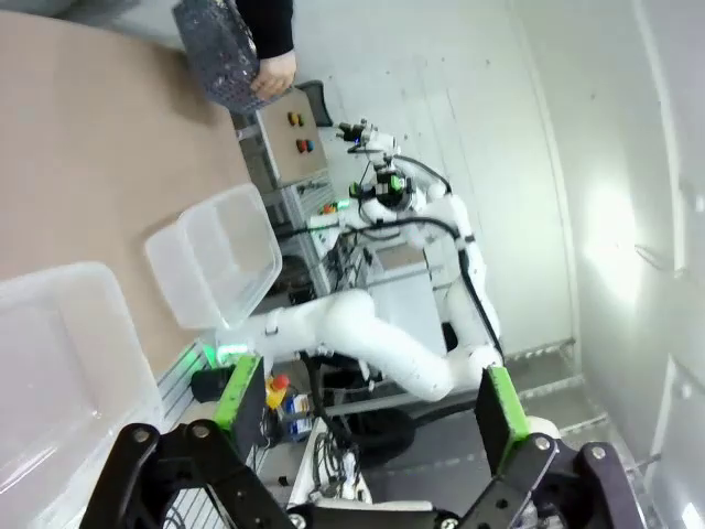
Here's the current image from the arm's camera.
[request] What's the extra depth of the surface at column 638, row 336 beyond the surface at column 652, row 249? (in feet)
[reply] 1.0 ft
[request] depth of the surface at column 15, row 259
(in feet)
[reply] 1.1 ft
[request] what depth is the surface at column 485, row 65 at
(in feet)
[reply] 9.0 ft
